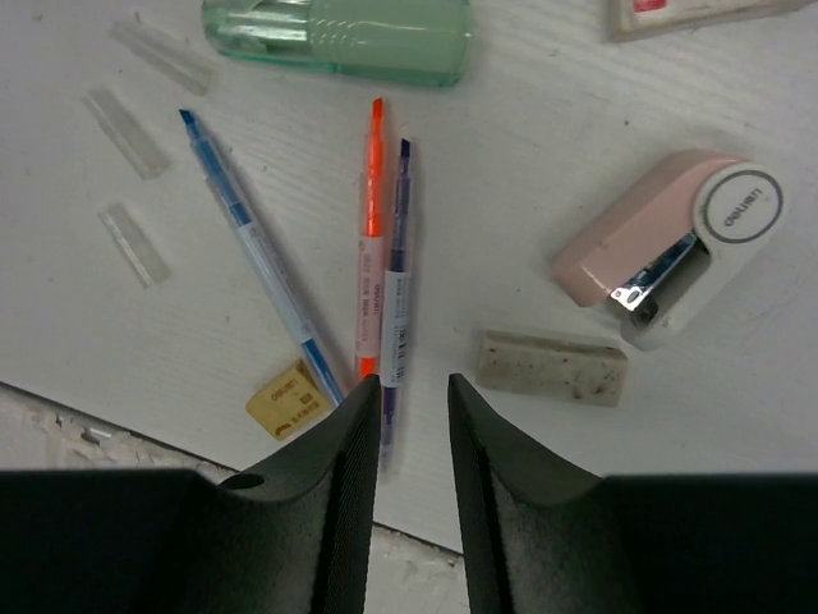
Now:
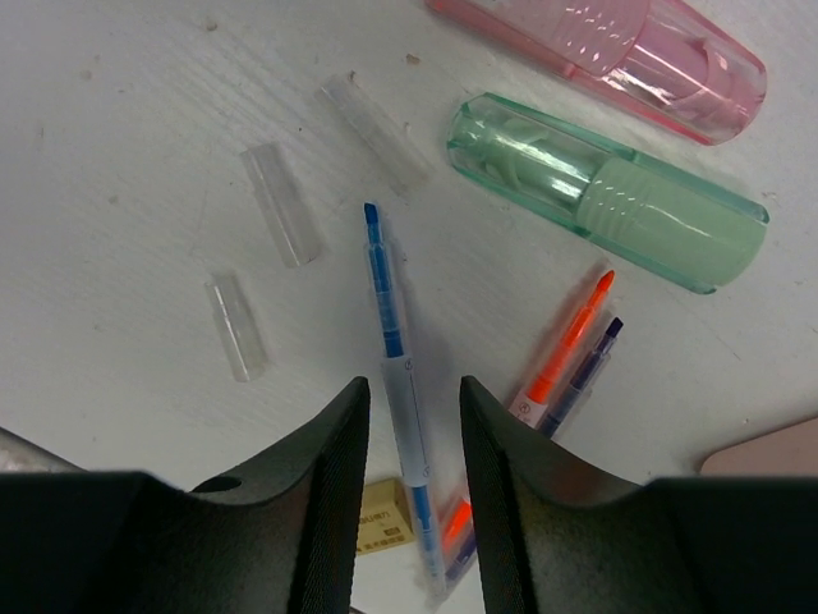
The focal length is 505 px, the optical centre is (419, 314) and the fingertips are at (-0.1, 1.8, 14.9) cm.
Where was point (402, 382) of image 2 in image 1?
[256, 249]
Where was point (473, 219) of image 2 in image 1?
[262, 96]
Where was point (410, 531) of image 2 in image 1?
[318, 392]
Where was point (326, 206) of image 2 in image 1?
[160, 125]
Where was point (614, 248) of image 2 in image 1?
[357, 72]
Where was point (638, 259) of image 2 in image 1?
[380, 72]
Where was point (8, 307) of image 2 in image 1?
out of view
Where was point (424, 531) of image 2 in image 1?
[330, 385]
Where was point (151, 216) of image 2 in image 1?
[53, 175]
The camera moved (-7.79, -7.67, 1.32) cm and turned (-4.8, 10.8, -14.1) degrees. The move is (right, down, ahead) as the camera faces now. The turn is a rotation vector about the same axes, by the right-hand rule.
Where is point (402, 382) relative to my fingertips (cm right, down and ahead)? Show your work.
In image 1: (256, 249)
Lens distortion: small
With the camera's turn undone = (256, 249) rotated by (4.8, -10.8, 14.1) degrees = (169, 144)
Disparity in y = 144 - 382 = -238 px
Pixels from centre = 144 - 314 = -170 px
Depth = (focal length * move down - pixels from centre * move ahead) / disparity = (505 * (-7.67) - (-170) * 1.32) / (-238) = (-3873.35 - (-224.4)) / (-238) = -3648.95 / (-238) = 15.3 cm
Right of the camera = (x - centre x) * depth / focal length = (402 - 419) * 15.3 / 505 = -0.5 cm
Down from the camera = (y - centre y) * depth / focal length = (382 - 314) * 15.3 / 505 = 2.1 cm
Offset = (right, down, depth) - fingertips = (-0.5, 2.1, 15.3) - (-0.1, 1.8, 14.9) = (-0.4, 0.3, 0.4) cm
Between the fingers? yes
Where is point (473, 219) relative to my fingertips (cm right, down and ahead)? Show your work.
In image 1: (262, 96)
Lens distortion: small
With the camera's turn undone = (262, 96) rotated by (4.8, -10.8, 14.1) degrees = (213, -23)
Disparity in x = 213 - 473 = -260 px
Pixels from centre = 213 - 419 = -206 px
Depth = (focal length * move right - pixels from centre * move ahead) / disparity = (505 * (-7.79) - (-206) * 1.32) / (-260) = (-3933.95 - (-271.92)) / (-260) = -3662.03 / (-260) = 14.1 cm
Right of the camera = (x - centre x) * depth / focal length = (473 - 419) * 14.1 / 505 = 1.5 cm
Down from the camera = (y - centre y) * depth / focal length = (219 - 314) * 14.1 / 505 = -2.7 cm
Offset = (right, down, depth) - fingertips = (1.5, -2.7, 14.1) - (-0.1, 1.8, 14.9) = (1.6, -4.5, -0.8) cm
Between the fingers? no
